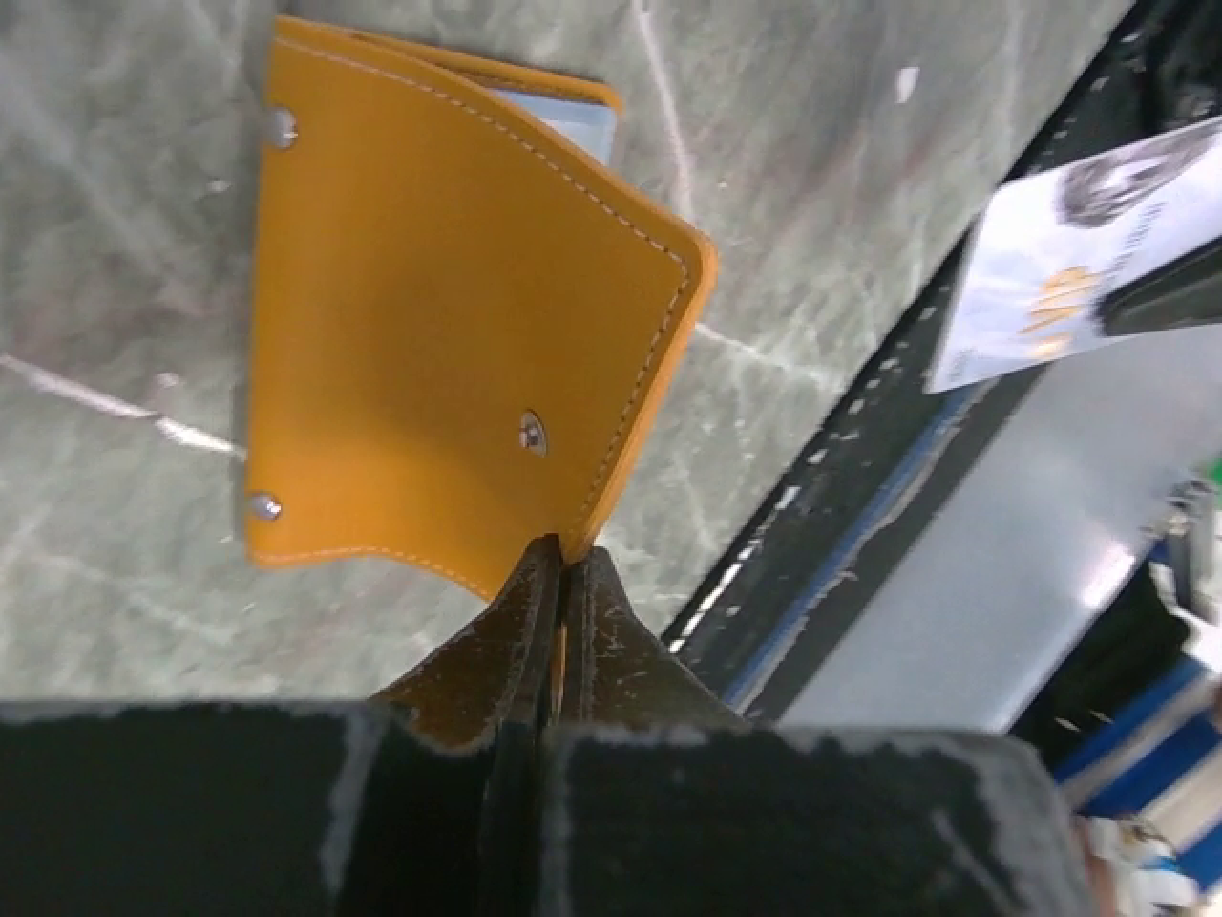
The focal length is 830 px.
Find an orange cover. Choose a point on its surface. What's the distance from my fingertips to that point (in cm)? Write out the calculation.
Where the fingertips would meet: pixel (575, 560), depth ≈ 14.9 cm
Orange cover: pixel (484, 285), depth ≈ 13.2 cm
Ahead = object depth − fingertip depth = 13.2 − 14.9 = -1.7 cm
Right of the fingertips ≈ -1.4 cm
Down from the fingertips ≈ -4.6 cm
Distance = √(ahead² + right² + down²) = √((-1.7)² + (-1.4)² + (-4.6)²) = 5.1 cm
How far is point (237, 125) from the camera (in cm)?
13.6
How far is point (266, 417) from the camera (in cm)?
16.1
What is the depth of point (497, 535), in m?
0.15
